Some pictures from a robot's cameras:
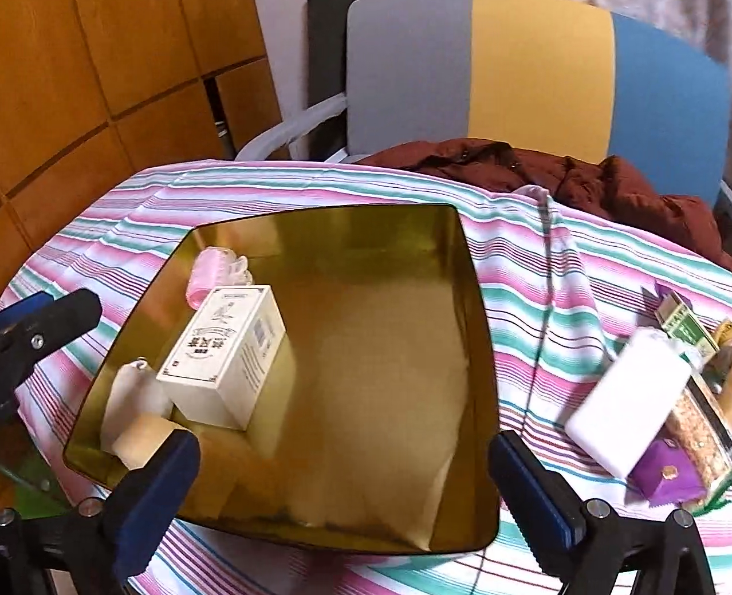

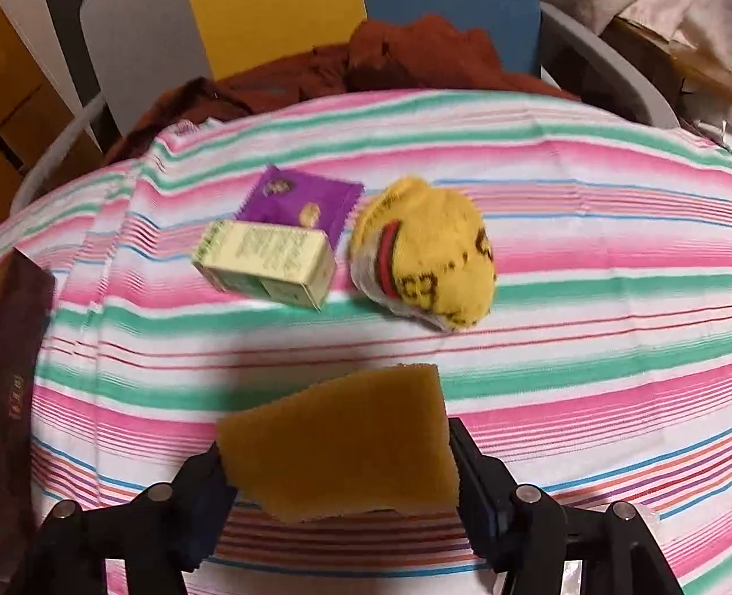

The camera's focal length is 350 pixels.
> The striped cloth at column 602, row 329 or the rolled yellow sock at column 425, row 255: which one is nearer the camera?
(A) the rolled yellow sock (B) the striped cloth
A
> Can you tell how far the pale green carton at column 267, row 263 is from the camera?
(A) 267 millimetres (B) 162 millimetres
B
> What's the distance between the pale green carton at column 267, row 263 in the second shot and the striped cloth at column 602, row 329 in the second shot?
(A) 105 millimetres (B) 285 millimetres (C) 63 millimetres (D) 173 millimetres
D
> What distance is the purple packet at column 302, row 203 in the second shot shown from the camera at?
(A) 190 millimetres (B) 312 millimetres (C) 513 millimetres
A
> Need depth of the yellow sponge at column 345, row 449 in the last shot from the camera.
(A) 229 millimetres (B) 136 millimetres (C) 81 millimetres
C
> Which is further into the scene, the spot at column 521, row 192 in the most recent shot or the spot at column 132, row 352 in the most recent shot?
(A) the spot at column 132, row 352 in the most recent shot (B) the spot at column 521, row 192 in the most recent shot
B
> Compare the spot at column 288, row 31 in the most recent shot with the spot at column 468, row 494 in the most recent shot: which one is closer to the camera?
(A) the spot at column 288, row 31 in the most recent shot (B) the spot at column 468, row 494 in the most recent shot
B
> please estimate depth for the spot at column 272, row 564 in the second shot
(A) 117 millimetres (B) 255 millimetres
A
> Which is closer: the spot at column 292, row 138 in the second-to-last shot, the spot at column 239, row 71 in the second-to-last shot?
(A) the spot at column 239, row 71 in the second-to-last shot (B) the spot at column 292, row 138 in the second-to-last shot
B
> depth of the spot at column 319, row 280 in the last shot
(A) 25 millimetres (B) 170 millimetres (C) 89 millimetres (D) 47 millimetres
B
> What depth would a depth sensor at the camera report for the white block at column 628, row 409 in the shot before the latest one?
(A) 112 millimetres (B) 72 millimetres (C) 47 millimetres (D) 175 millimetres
D
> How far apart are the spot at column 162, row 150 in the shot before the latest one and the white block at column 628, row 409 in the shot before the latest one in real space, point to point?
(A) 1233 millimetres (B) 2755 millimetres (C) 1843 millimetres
A
